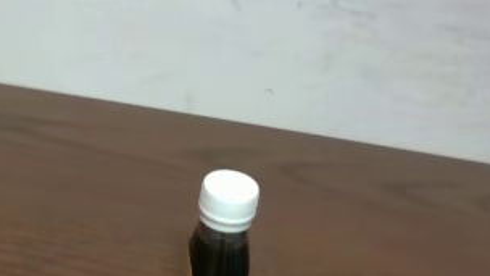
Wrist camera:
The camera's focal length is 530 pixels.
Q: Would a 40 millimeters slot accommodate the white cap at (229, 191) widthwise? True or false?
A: True.
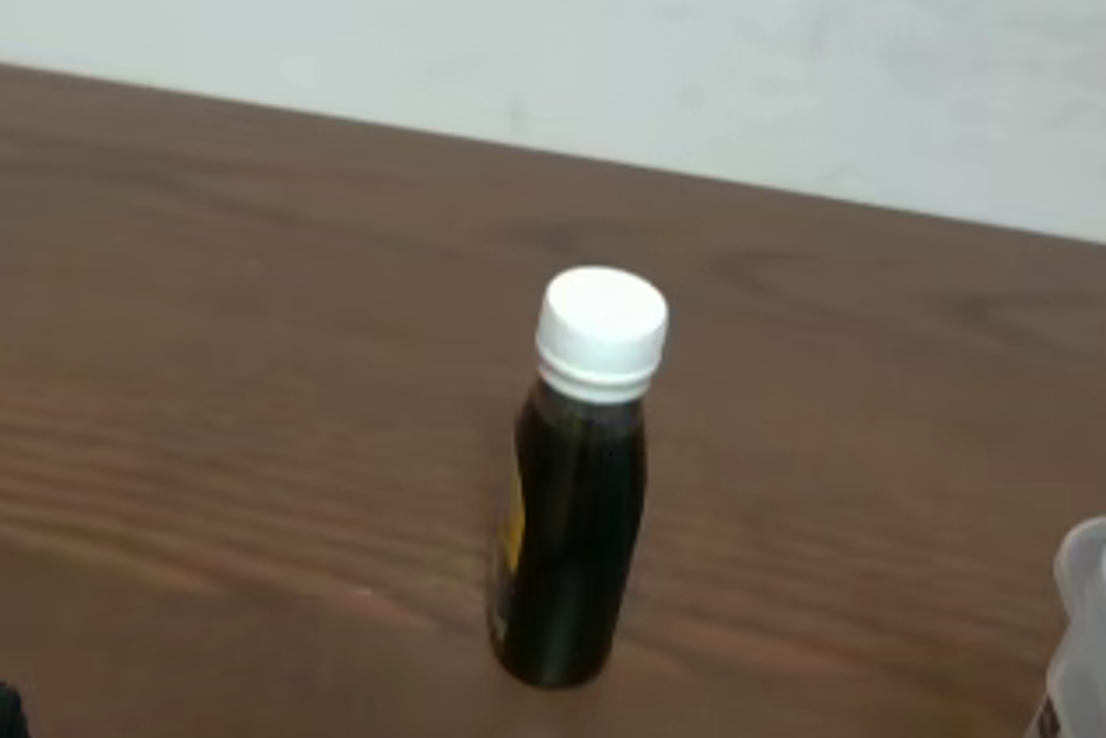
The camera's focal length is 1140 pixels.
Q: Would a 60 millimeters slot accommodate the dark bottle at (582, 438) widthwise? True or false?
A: True.
